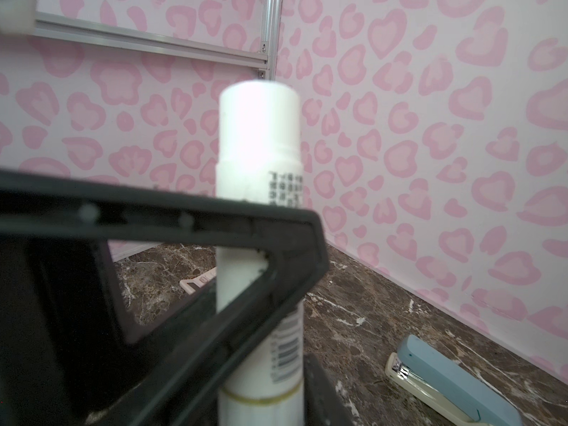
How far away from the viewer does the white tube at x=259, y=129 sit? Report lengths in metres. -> Depth: 0.059 m.
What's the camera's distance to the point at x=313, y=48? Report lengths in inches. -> Somewhere near 23.6 in.
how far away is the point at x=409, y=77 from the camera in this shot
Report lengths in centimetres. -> 49.1 cm or so.
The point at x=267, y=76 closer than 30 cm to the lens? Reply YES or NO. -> NO
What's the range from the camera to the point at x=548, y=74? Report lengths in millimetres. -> 385 mm from the camera.
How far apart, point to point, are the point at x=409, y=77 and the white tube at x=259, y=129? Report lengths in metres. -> Roughly 0.549 m.
